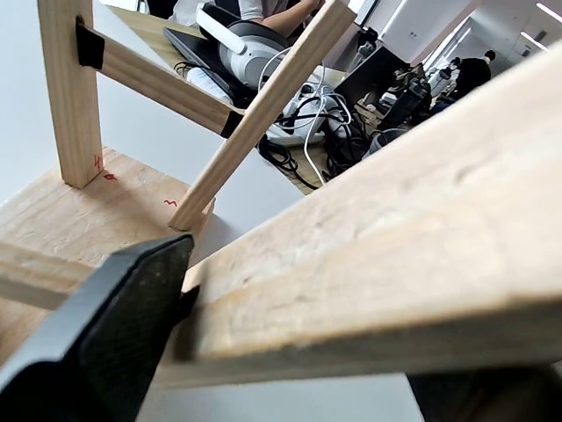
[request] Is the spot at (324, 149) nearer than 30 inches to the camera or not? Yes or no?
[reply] Yes
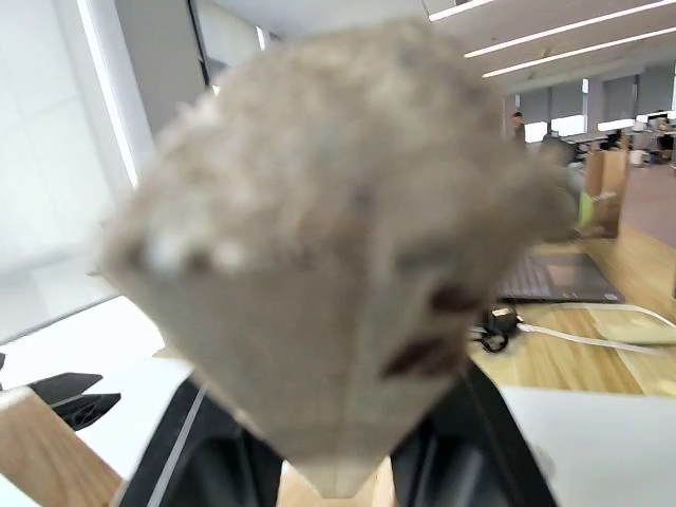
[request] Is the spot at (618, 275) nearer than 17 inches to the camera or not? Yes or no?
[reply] No
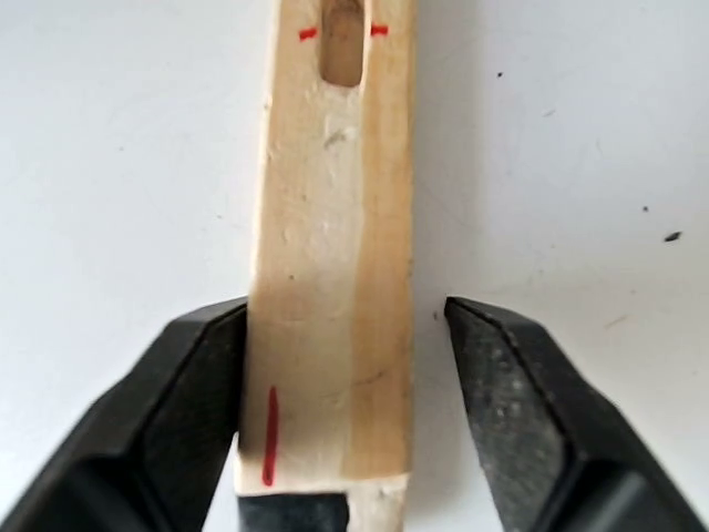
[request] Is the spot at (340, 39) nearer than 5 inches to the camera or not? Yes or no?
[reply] Yes
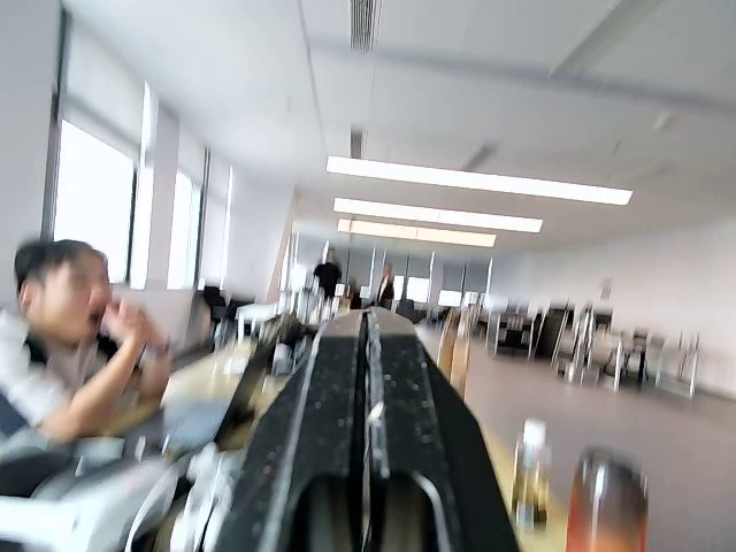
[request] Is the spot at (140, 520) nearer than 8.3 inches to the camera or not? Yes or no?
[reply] No
